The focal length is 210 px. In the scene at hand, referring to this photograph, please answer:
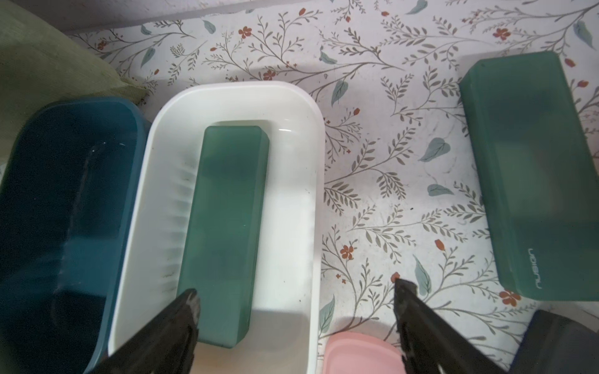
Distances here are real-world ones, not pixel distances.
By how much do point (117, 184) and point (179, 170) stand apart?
0.11 meters

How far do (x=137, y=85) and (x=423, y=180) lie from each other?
37.0 cm

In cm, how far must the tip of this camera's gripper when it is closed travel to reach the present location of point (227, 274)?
12.7

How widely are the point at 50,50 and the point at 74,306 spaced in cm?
25.8

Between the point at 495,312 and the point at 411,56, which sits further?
the point at 411,56

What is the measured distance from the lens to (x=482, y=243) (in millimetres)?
194

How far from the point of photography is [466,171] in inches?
8.18

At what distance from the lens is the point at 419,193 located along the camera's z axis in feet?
0.69

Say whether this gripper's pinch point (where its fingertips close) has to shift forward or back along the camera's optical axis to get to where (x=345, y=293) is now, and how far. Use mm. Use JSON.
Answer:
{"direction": "forward", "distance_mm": 107}

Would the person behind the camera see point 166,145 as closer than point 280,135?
Yes

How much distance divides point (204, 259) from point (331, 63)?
250 mm

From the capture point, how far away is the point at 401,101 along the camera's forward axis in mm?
231

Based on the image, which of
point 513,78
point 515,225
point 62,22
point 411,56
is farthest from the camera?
point 62,22

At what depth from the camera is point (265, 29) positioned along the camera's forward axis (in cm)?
28.2

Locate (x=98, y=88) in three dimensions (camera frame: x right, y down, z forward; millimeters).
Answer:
(-234, -104, 245)

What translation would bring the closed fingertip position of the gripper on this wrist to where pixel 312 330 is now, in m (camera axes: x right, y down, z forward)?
(0.010, 0.042, 0.046)

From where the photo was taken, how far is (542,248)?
0.17 m

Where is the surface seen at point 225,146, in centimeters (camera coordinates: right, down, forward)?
(-7.6, -3.7, 22.3)

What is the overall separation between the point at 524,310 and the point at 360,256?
14.0 centimetres

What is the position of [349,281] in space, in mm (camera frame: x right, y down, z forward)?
(51, 89, 204)

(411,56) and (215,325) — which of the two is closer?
(215,325)

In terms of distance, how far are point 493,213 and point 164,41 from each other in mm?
449

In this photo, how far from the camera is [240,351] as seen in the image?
20.3cm

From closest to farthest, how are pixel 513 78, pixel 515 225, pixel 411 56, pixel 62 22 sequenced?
pixel 515 225, pixel 513 78, pixel 411 56, pixel 62 22

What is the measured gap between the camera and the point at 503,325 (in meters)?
0.18

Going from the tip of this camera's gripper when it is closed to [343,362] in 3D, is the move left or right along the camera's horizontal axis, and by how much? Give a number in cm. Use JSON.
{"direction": "right", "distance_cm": 4.0}

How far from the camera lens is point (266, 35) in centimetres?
28.0
